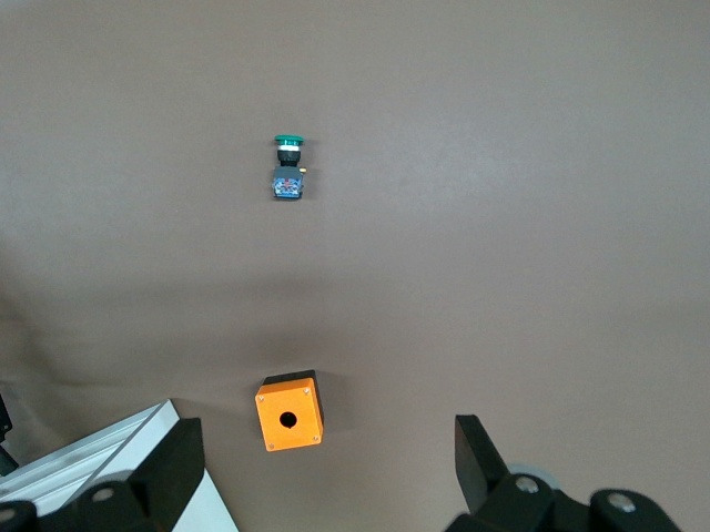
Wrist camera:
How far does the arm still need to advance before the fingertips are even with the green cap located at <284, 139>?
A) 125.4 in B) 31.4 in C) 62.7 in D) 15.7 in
D)
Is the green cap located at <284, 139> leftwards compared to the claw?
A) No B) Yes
B)
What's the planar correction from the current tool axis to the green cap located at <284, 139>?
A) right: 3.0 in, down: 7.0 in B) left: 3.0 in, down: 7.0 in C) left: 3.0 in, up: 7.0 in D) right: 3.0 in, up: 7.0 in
C)
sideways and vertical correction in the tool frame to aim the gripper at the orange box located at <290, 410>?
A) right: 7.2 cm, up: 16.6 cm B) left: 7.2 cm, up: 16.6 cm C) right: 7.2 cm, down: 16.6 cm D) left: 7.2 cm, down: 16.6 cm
D)
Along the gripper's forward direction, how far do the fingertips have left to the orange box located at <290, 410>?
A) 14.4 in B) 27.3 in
A)
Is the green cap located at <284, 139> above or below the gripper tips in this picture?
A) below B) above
B)
